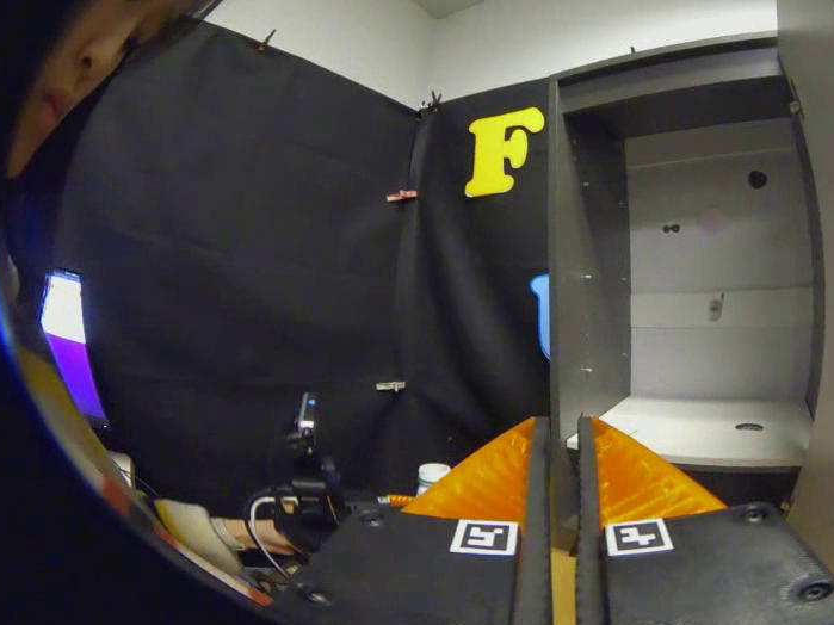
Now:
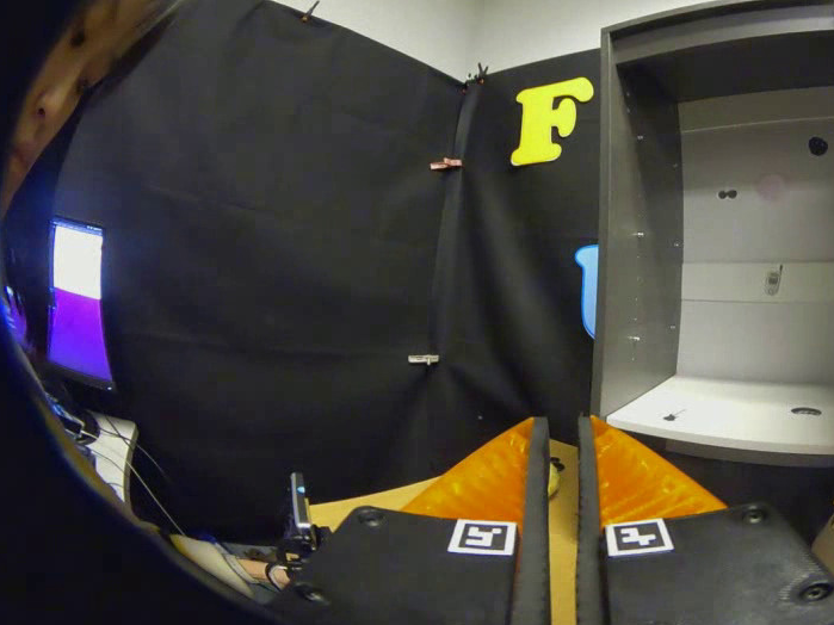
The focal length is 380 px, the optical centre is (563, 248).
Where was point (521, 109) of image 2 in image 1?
[474, 139]
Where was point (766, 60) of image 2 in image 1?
[708, 103]
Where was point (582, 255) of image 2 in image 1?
[537, 284]
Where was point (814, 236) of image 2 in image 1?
[753, 265]
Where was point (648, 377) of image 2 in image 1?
[603, 398]
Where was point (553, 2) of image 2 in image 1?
[505, 26]
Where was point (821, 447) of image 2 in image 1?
[763, 461]
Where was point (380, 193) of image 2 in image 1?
[339, 227]
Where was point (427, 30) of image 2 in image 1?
[381, 55]
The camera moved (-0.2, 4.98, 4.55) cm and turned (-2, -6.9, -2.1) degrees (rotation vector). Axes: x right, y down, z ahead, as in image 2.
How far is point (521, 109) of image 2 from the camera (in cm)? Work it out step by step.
Same point in image 1: (474, 139)
Lens distortion: too large to triangulate
Estimated depth ≈ 108.9 cm
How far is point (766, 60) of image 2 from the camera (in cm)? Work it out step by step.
Same point in image 1: (708, 103)
Lens distortion: too large to triangulate
Estimated depth ≈ 44.0 cm
